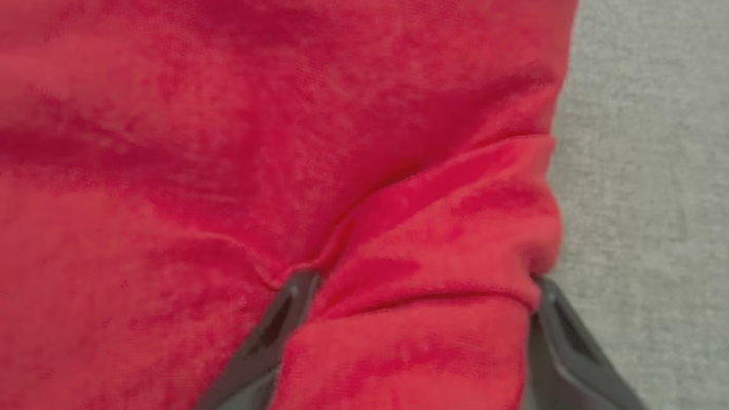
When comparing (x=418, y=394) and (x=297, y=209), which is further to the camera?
(x=297, y=209)

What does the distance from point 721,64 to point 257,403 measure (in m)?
0.148

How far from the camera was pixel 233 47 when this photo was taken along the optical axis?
0.352 feet

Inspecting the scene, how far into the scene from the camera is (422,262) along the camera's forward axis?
0.086 m

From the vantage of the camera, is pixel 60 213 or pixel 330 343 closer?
pixel 330 343

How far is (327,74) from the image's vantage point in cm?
10.3

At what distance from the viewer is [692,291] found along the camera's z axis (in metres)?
0.093

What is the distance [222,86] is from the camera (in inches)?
4.23

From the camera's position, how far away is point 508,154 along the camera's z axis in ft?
0.316

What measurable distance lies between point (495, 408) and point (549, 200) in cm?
4.2

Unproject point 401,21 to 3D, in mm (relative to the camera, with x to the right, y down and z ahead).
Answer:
(7, -34, 99)

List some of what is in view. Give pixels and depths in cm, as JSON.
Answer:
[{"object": "garment", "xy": [73, 152], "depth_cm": 10.7}]

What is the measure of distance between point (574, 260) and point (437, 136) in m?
0.038

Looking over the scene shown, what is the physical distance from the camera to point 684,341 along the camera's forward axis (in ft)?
0.285

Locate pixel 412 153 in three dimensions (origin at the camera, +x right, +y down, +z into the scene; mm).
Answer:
(10, -10, 102)

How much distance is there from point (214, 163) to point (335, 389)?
0.054 metres

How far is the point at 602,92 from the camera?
130mm
